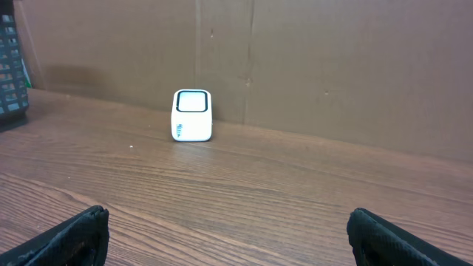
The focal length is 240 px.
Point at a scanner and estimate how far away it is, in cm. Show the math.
Location: (191, 115)
Edges: (171, 115), (212, 115)
Size in the image = 212 - 171 = 41 px
True size ≈ 9.1 cm
Depth = focal length * true size / size in the image = 240 * 9.1 / 41 = 53.3 cm
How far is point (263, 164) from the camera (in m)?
0.480
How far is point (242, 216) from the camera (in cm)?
34.9
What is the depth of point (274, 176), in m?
0.445
